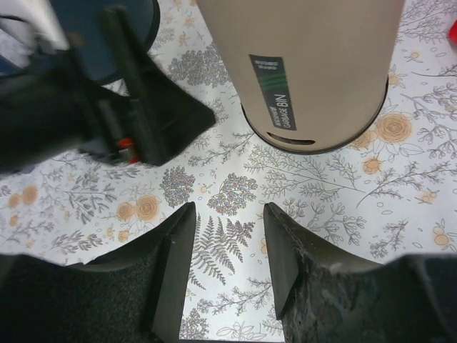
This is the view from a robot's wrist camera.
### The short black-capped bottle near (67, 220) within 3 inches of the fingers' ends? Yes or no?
I can't tell, because I don't see any short black-capped bottle.

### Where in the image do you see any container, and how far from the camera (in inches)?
(307, 64), 8.2 inches

